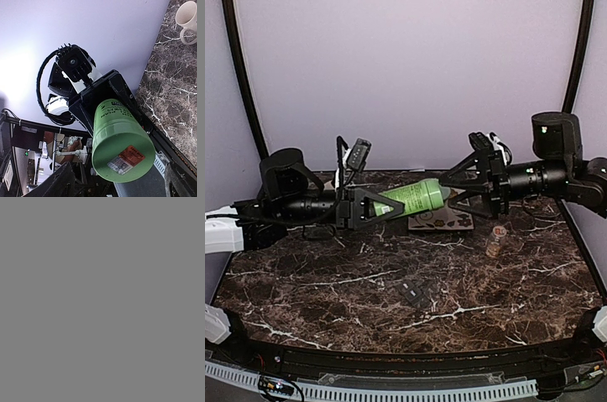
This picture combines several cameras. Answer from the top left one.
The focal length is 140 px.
[INFO] lateral correction for the cream mug at <195, 21>: Right: 21.5 centimeters.
[INFO] forward gap from the gripper tips along the tool axis to the cream mug at <195, 21>: 32.2 centimeters.
